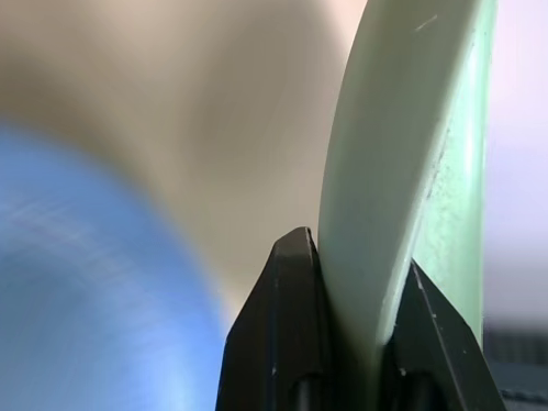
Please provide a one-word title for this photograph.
Grasp

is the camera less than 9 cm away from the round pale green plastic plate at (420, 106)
yes

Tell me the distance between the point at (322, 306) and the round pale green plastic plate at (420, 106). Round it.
Roughly 3 cm in a straight line.

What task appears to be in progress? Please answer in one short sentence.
A gripper is holding a pale green dish by its edge, apparently to move it.

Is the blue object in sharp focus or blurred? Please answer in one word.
Blurred

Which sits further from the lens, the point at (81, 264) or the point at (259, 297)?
That would be the point at (81, 264).

